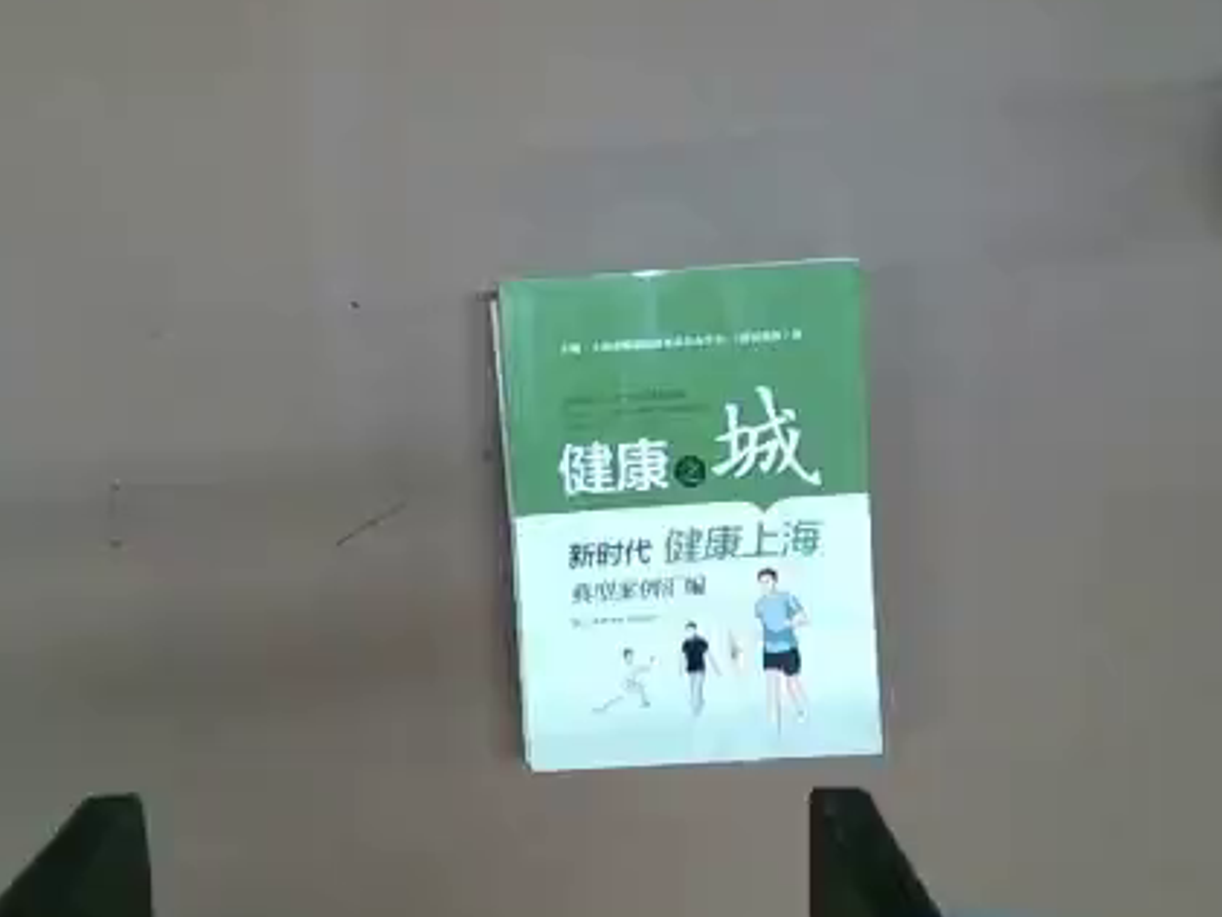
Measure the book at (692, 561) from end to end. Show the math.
Actual size ≈ 23.9 cm
Edge pixels: (677, 272), (704, 762)
Size in the image = √((704 − 677)² + (762 − 272)²) = 491 px
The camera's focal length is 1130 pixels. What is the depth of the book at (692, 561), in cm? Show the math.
Depth = focal length × actual size ÷ size in the image = 1130 × 23.9 ÷ 491 = 55.0 cm
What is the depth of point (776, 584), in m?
0.546
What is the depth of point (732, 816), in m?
0.592
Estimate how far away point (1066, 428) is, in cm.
58.6
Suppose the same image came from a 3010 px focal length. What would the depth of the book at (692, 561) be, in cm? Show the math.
Depth = focal length × actual size ÷ size in the image = 3010 × 23.9 ÷ 491 = 146.5 cm
